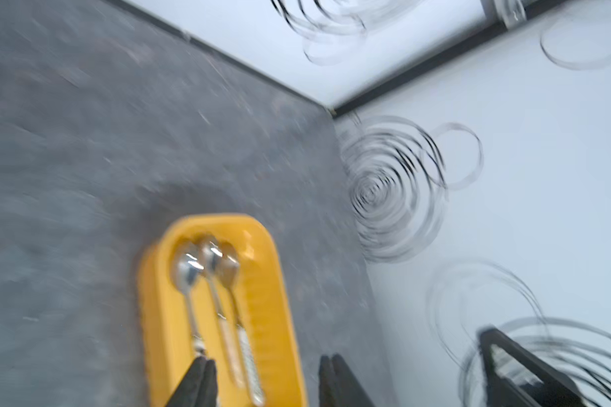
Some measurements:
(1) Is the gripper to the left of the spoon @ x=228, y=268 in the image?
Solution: no
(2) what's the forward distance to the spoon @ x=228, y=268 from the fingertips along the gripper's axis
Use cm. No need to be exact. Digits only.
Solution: 26
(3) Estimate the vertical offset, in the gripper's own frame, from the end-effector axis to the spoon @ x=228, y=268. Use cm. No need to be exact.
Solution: 19 down
